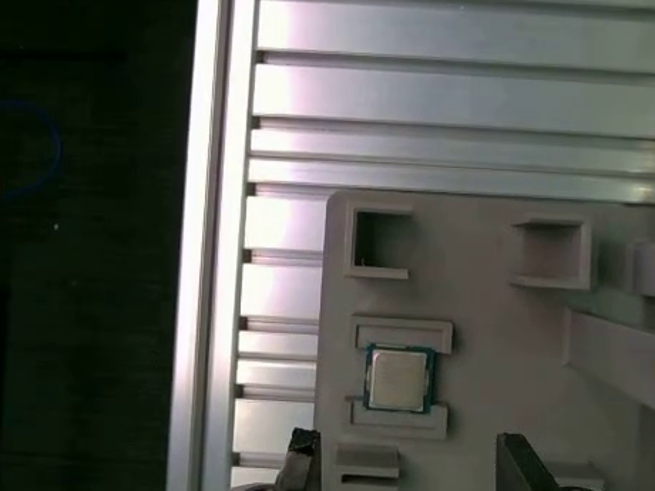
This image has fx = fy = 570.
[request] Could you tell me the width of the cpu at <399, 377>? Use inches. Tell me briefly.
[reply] The width of the cpu at <399, 377> is 1.5 in.
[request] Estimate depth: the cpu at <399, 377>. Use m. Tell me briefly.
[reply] In this image, the depth of the cpu at <399, 377> is roughly 0.311 m.
